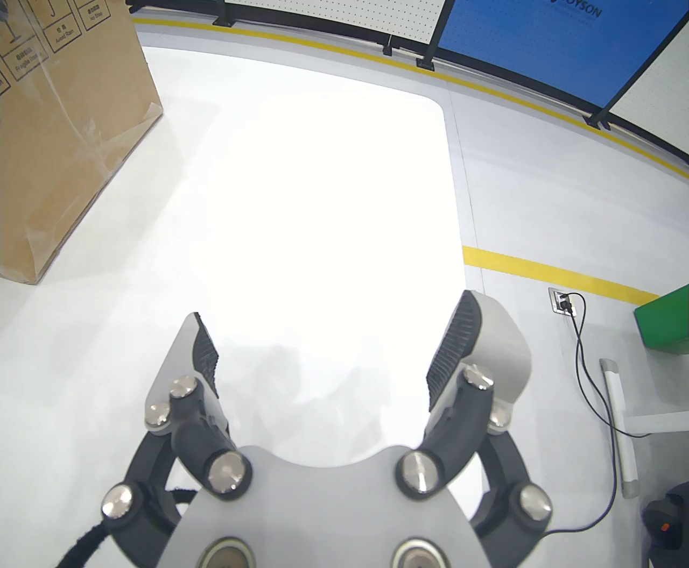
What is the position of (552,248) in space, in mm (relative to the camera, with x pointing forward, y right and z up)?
(1189, 1036, 190)

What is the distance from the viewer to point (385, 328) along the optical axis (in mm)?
213

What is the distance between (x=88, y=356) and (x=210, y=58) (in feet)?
1.321

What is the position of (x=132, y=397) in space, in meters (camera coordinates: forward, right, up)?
(0.168, -0.134, -0.072)

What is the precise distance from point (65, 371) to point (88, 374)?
1.6 cm

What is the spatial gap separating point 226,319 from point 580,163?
2.405 meters

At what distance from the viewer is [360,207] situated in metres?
0.262

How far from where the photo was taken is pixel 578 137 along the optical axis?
1751 millimetres

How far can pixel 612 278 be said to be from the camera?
3.854 ft

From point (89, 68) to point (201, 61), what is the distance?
0.663 ft

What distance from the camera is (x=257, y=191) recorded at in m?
0.253

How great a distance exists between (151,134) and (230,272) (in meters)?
0.198

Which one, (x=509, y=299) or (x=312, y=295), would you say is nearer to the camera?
(x=312, y=295)

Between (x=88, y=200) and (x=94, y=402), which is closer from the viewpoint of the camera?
(x=94, y=402)

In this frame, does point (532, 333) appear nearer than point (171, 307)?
No

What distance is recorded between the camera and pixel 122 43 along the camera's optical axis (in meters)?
0.204

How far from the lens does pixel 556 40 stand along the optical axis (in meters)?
1.503

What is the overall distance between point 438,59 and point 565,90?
1.016m

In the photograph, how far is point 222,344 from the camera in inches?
7.51

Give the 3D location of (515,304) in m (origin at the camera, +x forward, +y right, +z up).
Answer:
(1.000, 0.707, -0.064)

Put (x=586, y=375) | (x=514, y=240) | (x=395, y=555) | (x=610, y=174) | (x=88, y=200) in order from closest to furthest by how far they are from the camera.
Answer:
1. (x=395, y=555)
2. (x=88, y=200)
3. (x=586, y=375)
4. (x=514, y=240)
5. (x=610, y=174)

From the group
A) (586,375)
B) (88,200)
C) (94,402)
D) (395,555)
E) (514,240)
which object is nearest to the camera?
(395,555)

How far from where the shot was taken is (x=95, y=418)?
0.524 ft
